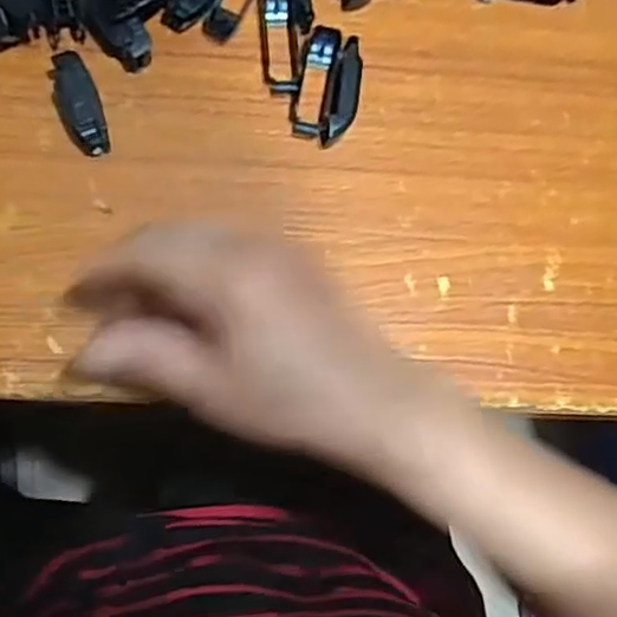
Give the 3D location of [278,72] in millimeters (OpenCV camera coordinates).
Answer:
(-18, -122, 392)

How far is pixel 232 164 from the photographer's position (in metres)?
0.379

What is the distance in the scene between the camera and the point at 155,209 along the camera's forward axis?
1.198ft

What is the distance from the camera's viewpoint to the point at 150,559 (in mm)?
390

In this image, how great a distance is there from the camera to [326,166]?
15.32 inches

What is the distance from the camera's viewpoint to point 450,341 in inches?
14.94

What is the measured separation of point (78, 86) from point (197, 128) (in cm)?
6.3

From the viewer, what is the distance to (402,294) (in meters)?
0.381

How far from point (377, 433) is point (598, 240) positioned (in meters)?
0.197

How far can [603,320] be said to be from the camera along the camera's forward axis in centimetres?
40.0

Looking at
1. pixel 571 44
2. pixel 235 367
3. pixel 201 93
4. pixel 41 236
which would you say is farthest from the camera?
pixel 571 44

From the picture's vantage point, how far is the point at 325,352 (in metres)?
0.279

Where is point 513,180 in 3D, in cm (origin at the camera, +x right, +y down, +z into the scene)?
(10.5, -6.6, 40.6)

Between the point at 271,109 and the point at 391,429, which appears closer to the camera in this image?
the point at 391,429

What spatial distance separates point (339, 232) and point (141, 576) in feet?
0.705

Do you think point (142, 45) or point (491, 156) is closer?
point (142, 45)

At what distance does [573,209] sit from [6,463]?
72.1 centimetres

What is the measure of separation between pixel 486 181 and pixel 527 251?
0.140 feet

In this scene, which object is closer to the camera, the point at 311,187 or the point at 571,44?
the point at 311,187

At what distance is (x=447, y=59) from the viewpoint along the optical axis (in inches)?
16.19

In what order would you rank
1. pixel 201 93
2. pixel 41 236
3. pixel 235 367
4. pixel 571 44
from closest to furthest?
1. pixel 235 367
2. pixel 41 236
3. pixel 201 93
4. pixel 571 44

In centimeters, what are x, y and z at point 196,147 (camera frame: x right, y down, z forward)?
(-5.9, -8.2, 37.7)

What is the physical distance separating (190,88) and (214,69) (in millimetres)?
16
